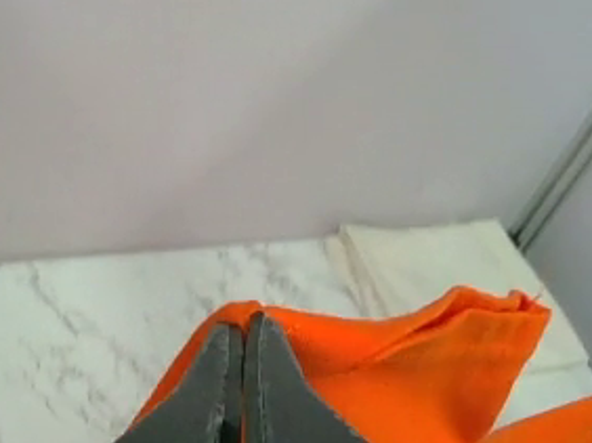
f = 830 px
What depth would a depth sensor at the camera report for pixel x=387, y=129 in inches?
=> About 36.1 in.
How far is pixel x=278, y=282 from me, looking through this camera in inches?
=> About 36.9 in.
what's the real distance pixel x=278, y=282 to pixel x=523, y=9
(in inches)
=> About 15.4 in.
